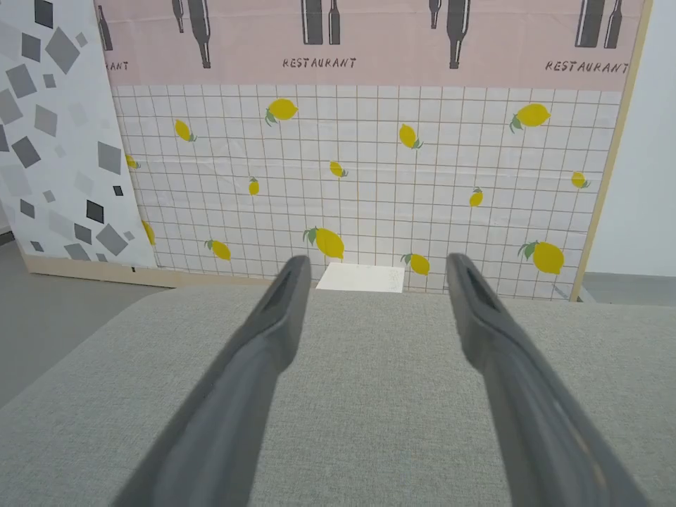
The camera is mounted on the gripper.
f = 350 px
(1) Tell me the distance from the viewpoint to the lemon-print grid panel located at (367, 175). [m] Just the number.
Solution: 0.872
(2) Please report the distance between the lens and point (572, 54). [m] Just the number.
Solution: 0.666
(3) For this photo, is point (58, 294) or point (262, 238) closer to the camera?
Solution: point (262, 238)
